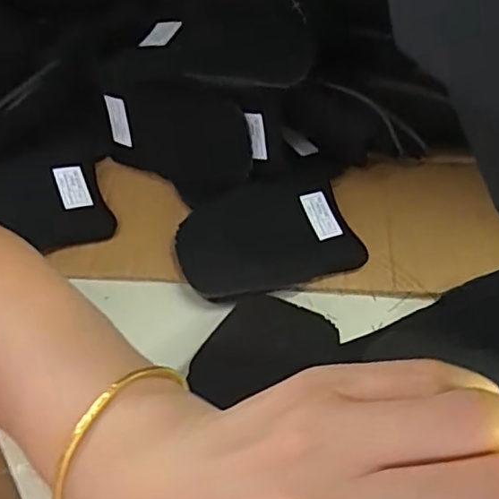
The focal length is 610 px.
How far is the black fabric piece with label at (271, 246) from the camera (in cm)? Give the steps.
Opposite edges: (177, 260), (342, 216)
True span ≈ 12.8 cm
Span in pixels = sqrt((342 - 177)^2 + (260 - 216)^2) = 171 px
Depth = focal length * true span / span in pixels = 610 * 12.8 / 171 = 45.7 cm
